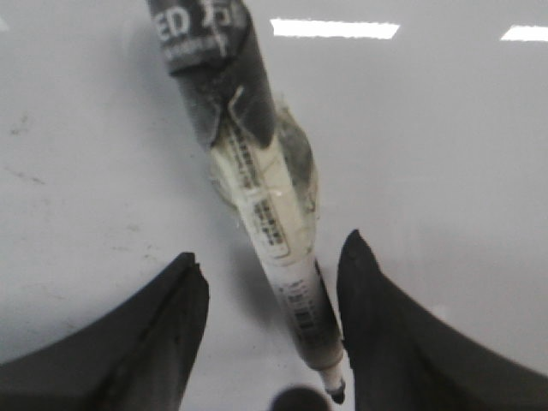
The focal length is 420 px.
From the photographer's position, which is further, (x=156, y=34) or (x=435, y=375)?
(x=156, y=34)

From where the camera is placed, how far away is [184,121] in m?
0.118

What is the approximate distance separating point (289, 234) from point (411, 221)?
0.052m

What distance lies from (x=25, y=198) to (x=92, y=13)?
54 millimetres

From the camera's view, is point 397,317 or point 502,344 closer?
point 397,317

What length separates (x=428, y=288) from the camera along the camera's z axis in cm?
14.8

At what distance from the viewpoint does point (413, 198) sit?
135mm

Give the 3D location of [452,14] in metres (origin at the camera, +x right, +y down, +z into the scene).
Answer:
(0.049, -0.048, 0.118)

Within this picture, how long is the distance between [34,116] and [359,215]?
9.7cm

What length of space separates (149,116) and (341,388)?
10.2 cm

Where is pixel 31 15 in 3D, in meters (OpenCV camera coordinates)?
(-0.060, -0.042, 0.105)

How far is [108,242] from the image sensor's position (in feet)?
0.417

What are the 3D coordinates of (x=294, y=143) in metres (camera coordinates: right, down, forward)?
(0.005, -0.011, 0.109)

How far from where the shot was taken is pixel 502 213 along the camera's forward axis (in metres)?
0.141

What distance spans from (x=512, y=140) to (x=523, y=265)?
48 millimetres

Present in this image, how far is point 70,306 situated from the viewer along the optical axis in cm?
13.2

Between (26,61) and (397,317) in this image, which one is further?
(26,61)

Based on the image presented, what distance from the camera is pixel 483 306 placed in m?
0.153

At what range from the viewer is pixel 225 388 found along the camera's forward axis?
15.1 centimetres

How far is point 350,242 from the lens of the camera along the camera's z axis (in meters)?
0.119

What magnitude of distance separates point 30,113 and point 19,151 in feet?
0.037

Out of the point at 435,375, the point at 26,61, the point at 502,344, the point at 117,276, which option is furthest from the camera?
the point at 502,344

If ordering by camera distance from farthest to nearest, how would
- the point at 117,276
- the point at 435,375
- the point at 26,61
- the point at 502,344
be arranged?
the point at 502,344 → the point at 117,276 → the point at 26,61 → the point at 435,375
